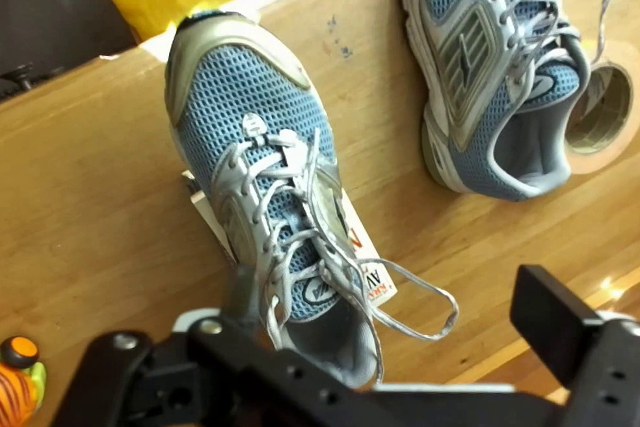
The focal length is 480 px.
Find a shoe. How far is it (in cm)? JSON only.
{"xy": [251, 127], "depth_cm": 28.4}
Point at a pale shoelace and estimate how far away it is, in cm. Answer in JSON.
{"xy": [285, 140], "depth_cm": 28.8}
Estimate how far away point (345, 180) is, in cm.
43.3
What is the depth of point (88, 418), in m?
0.085
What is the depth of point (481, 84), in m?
0.348
